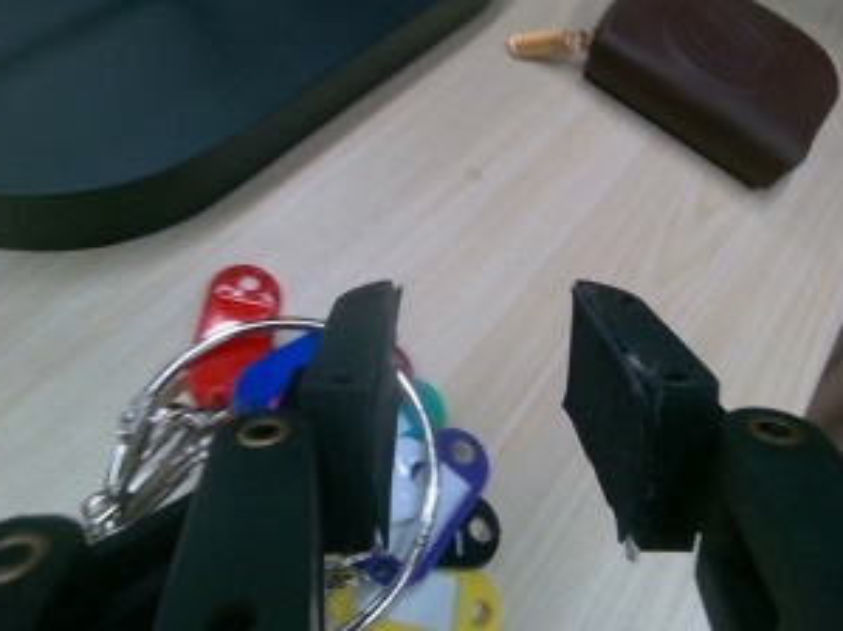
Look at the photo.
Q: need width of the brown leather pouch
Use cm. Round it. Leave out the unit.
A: 10
